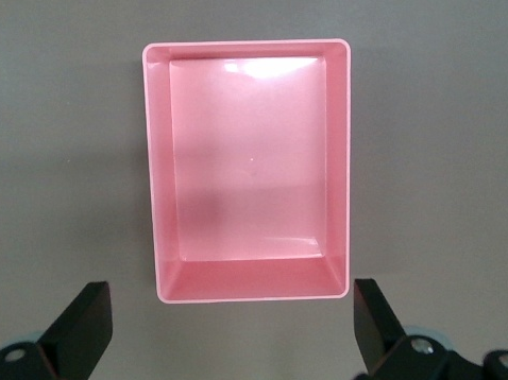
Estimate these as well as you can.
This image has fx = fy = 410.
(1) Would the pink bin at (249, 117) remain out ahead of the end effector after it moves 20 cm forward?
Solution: yes
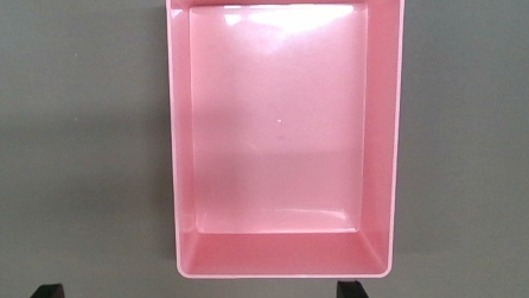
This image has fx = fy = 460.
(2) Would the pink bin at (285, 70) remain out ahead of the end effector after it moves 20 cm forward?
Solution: yes
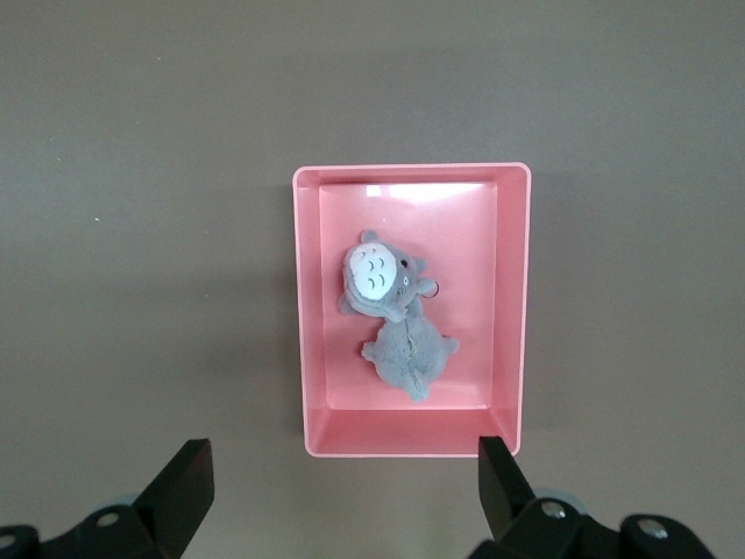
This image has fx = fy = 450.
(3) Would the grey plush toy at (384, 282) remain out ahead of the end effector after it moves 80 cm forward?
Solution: no
